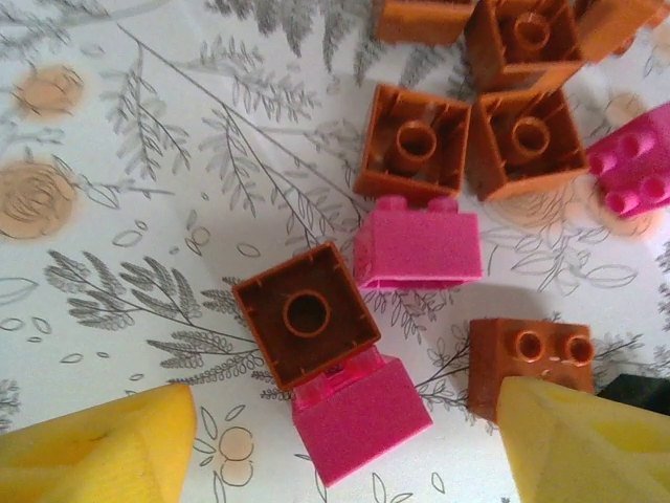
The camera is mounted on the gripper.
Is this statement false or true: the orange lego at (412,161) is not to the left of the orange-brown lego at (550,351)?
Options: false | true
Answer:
false
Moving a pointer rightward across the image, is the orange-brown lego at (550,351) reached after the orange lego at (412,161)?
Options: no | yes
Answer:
yes
